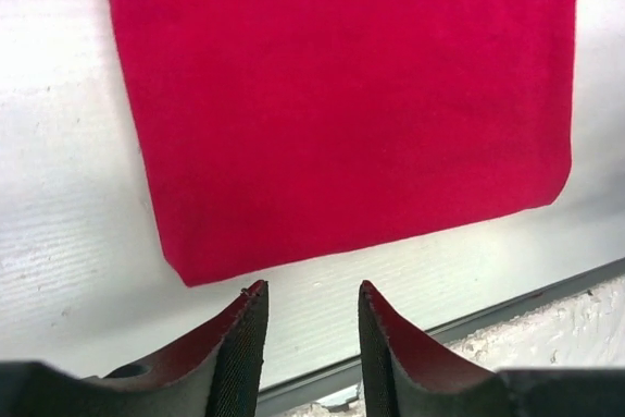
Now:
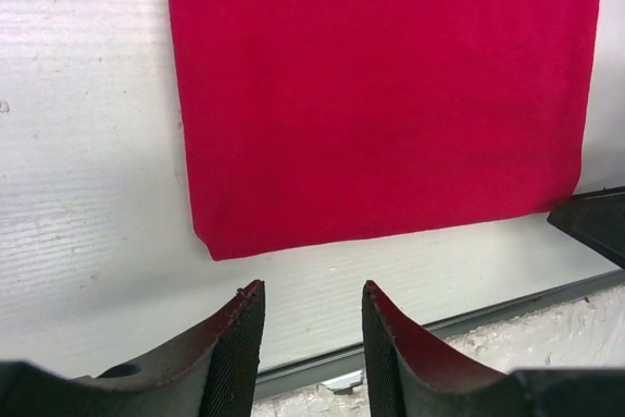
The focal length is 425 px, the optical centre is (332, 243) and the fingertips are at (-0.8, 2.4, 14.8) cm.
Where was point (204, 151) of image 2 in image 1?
[167, 174]
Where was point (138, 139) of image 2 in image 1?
[96, 168]
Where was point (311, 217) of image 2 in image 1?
[288, 233]
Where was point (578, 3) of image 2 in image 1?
out of view
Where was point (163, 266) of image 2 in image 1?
[136, 297]
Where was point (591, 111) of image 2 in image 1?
[577, 99]
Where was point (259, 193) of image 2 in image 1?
[229, 213]
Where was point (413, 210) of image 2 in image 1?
[396, 217]
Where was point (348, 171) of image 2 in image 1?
[324, 182]
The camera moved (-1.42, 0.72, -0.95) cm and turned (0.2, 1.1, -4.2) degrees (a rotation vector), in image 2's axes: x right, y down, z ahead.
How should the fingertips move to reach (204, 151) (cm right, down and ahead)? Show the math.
Match in image 1: (167, 174)
Lens distortion: small
Without the rotation = (167, 174) rotated by (-0.2, -1.1, 4.2) degrees = (163, 163)
Shift in x = 163 − 204 = -41 px
Pixels from centre = 163 − 332 = -169 px
Depth = (focal length × move right − pixels from centre × move ahead) / shift = (425 × (-1.42) − (-169) × (-0.95)) / (-41) = (-603.5 − 160.55) / (-41) = -764.05 / (-41) = 18.6 cm
Right of the camera = (x − centre x) × depth / focal length = (204 − 332) × 18.6 / 425 = -5.6 cm
Down from the camera = (y − centre y) × depth / focal length = (151 − 243) × 18.6 / 425 = -4.0 cm
From the fingertips = (right, down, depth) − fingertips = (-5.6, -4.0, 18.6) − (-0.8, 2.4, 14.8) = (-4.8, -6.4, 3.8) cm
Would the fingertips close on that exact spot? no
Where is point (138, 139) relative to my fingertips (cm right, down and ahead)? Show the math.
Match in image 1: (96, 168)
Lens distortion: small
Without the rotation = (96, 168) rotated by (-0.2, -1.1, 4.2) degrees = (92, 151)
Shift in x = 92 − 138 = -46 px
Pixels from centre = 92 − 332 = -240 px
Depth = (focal length × move right − pixels from centre × move ahead) / shift = (425 × (-1.42) − (-240) × (-0.95)) / (-46) = (-603.5 − 228) / (-46) = -831.5 / (-46) = 18.1 cm
Right of the camera = (x − centre x) × depth / focal length = (138 − 332) × 18.1 / 425 = -8.3 cm
Down from the camera = (y − centre y) × depth / focal length = (139 − 243) × 18.1 / 425 = -4.4 cm
From the fingertips = (right, down, depth) − fingertips = (-8.3, -4.4, 18.1) − (-0.8, 2.4, 14.8) = (-7.5, -6.8, 3.3) cm
Would the fingertips close on that exact spot? no
